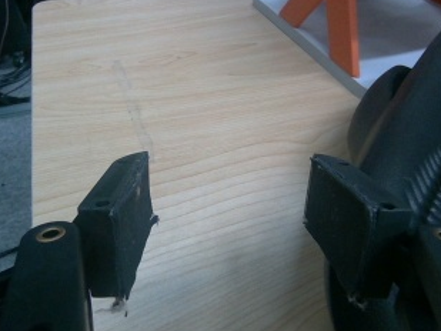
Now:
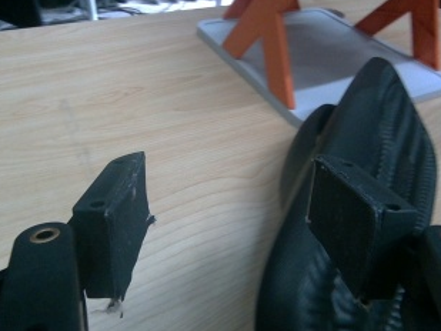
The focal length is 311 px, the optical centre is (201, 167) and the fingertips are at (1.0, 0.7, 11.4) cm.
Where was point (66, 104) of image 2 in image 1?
[119, 65]
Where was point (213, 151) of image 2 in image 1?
[268, 116]
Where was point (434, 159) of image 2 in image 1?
out of view
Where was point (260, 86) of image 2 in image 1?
[321, 54]
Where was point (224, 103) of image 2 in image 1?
[281, 70]
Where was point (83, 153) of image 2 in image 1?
[135, 109]
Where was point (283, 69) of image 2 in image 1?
[349, 34]
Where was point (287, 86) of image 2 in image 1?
[353, 52]
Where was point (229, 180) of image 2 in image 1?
[284, 144]
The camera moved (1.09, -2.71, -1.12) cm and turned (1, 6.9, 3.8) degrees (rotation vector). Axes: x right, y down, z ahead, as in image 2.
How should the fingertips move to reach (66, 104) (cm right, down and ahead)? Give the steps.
In image 1: (119, 65)
Lens distortion: small
Corrected for the turn = (119, 65) rotated by (-1, -6.9, -3.8) degrees = (71, 74)
Shift in y = 74 - 104 = -30 px
Pixels from centre = 74 - 167 = -93 px
Depth = (focal length * move down - pixels from centre * move ahead) / shift = (311 * (-2.71) - (-93) * (-1.12)) / (-30) = (-842.81 - 104.16) / (-30) = -946.97 / (-30) = 31.6 cm
Right of the camera = (x - centre x) * depth / focal length = (66 - 201) * 31.6 / 311 = -13.7 cm
Down from the camera = (y - centre y) * depth / focal length = (104 - 167) * 31.6 / 311 = -6.4 cm
From the fingertips = (right, down, depth) - fingertips = (-13.7, -6.4, 31.6) - (1.0, 0.7, 11.4) = (-14.7, -7.1, 20.2) cm
Would closing now pinch that exact spot? no
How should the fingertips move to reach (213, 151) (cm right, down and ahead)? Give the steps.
In image 1: (268, 116)
Lens distortion: small
Corrected for the turn = (268, 116) rotated by (-1, -6.9, -3.8) degrees = (226, 119)
Shift in y = 119 - 151 = -32 px
Pixels from centre = 119 - 167 = -48 px
Depth = (focal length * move down - pixels from centre * move ahead) / shift = (311 * (-2.71) - (-48) * (-1.12)) / (-32) = (-842.81 - 53.76) / (-32) = -896.57 / (-32) = 28.0 cm
Right of the camera = (x - centre x) * depth / focal length = (213 - 201) * 28.0 / 311 = 1.1 cm
Down from the camera = (y - centre y) * depth / focal length = (151 - 167) * 28.0 / 311 = -1.4 cm
From the fingertips = (right, down, depth) - fingertips = (1.1, -1.4, 28.0) - (1.0, 0.7, 11.4) = (0.1, -2.1, 16.6) cm
Would closing now pinch that exact spot? no
